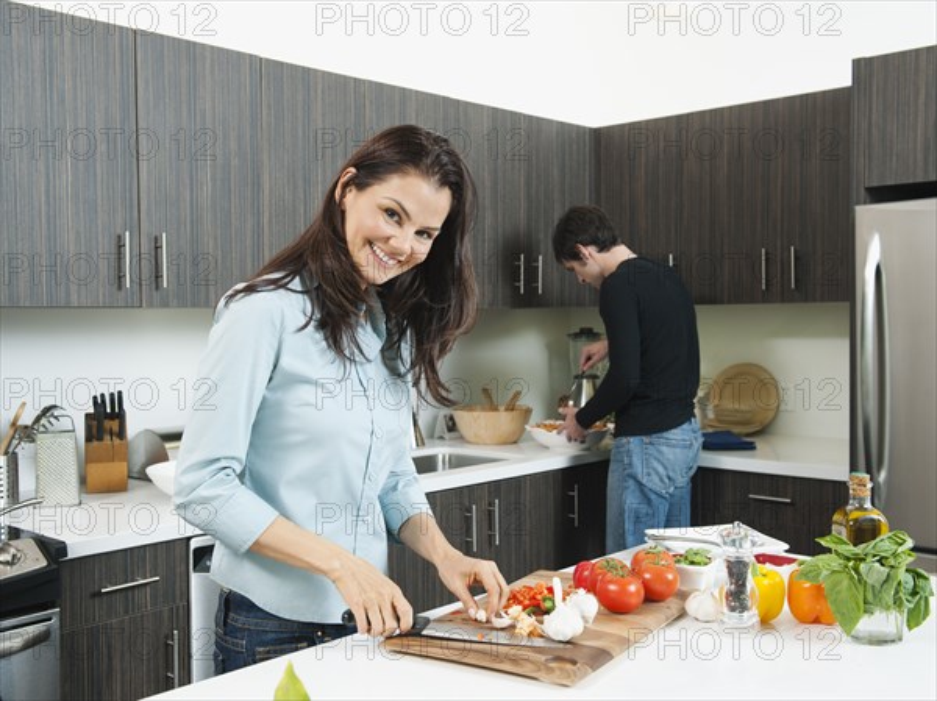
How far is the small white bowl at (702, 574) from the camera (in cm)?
186.2
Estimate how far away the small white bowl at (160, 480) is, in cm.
272.0
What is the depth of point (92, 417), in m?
2.86
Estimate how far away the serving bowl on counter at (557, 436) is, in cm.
373.0
